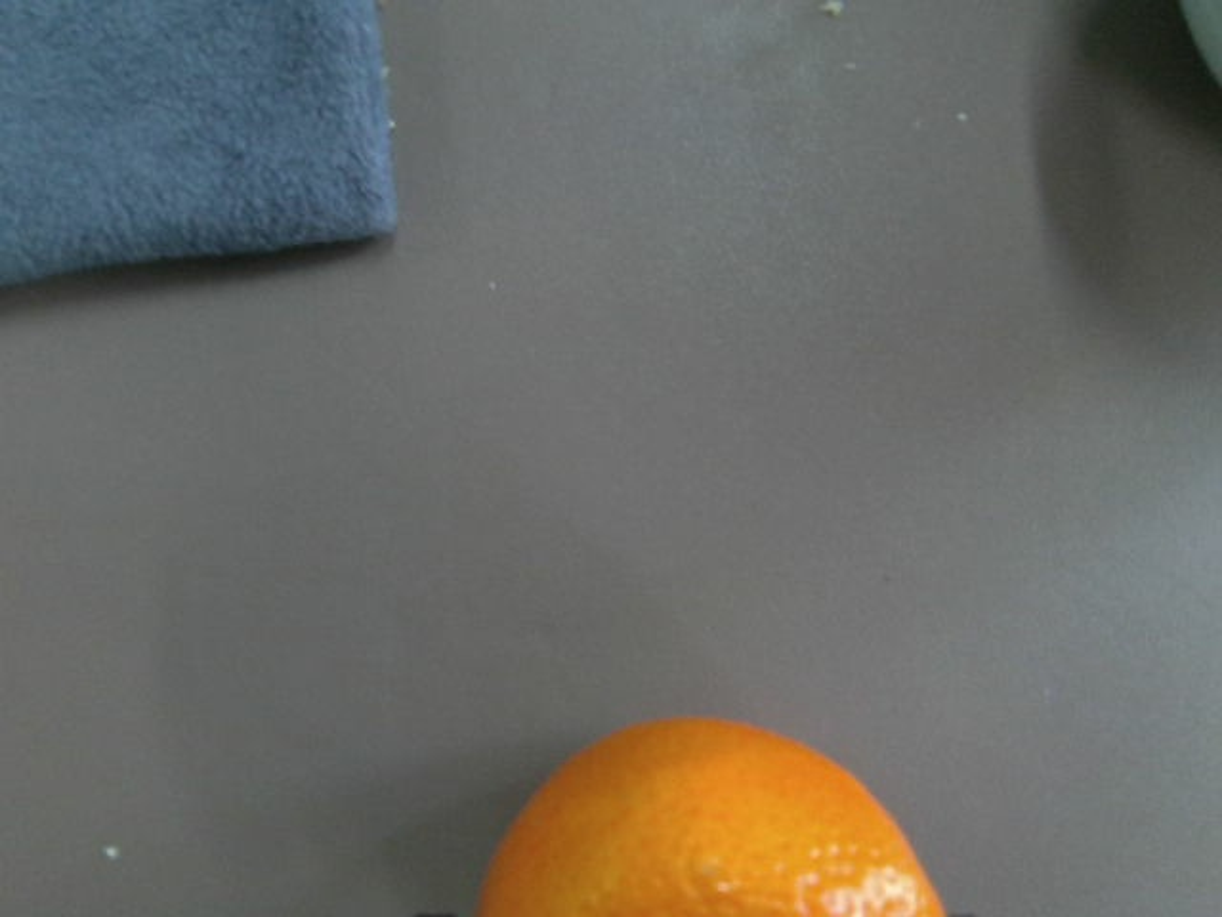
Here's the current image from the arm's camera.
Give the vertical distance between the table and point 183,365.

Its height is 0 millimetres.

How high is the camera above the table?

The camera is at 174 millimetres.

